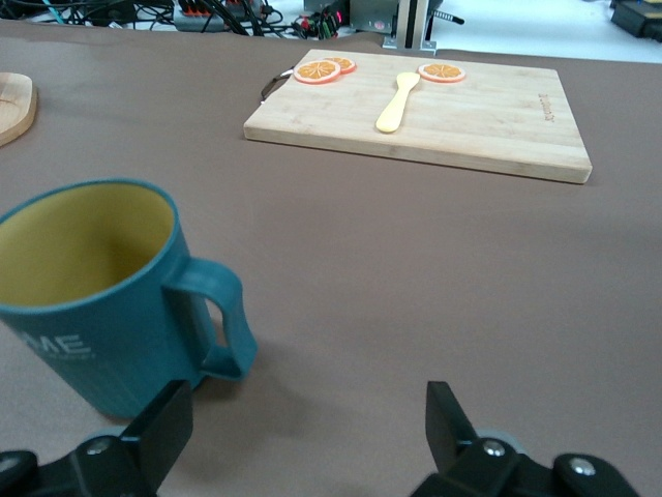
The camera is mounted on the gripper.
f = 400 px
Prompt: Measure how far the cup seen at (98, 295) and the spot at (171, 464) are from each other.
[A] 4cm
[B] 1cm
[C] 6cm
[D] 2cm
Response: [C]

Prompt: Would the spot at (171, 464) be more than 6cm from the camera in this shot?
[A] No
[B] Yes
Response: [B]

Prompt: In terms of depth, which comes first from the camera: the cup seen at (98, 295) or the spot at (577, 348)?
[A] the spot at (577, 348)
[B] the cup seen at (98, 295)
Response: [B]

Prompt: Need depth of the spot at (401, 294) from the camera.
[A] 56cm
[B] 27cm
[C] 13cm
[D] 6cm
Response: [B]

Prompt: Estimate the camera's range to the spot at (64, 40).
[A] 65cm
[B] 102cm
Response: [A]

Prompt: The spot at (344, 281) and the spot at (64, 40): distance?
[A] 101cm
[B] 47cm
[C] 69cm
[D] 149cm
Response: [C]

Prompt: How far off is the spot at (262, 279) from whoever took this picture?
[A] 51cm
[B] 28cm
Response: [B]

Prompt: how far away is the spot at (344, 281) from the camera in this shot
[A] 14cm
[B] 56cm
[C] 7cm
[D] 28cm
Response: [D]

